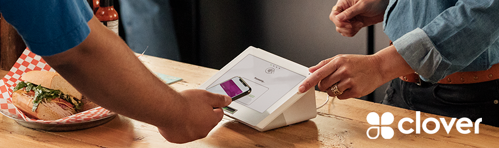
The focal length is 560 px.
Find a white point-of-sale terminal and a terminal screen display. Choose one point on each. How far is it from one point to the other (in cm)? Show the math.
White point-of-sale terminal: at (267, 91), depth ~ 114.0 cm
Terminal screen display: at (262, 81), depth ~ 116.6 cm
Offset in the image plane ~ 2.1 cm
Depth offset = 116.6 - 114.0 = 2.6 cm
Distance = sqrt(offset in the image plane**2 + depth offset**2) = sqrt(2.1**2 + 2.6**2) = 3.3 cm
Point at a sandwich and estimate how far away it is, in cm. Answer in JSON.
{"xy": [48, 96], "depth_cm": 111.4}
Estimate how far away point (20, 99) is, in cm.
110.7
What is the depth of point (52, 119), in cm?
110.3
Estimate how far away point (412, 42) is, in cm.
109.9
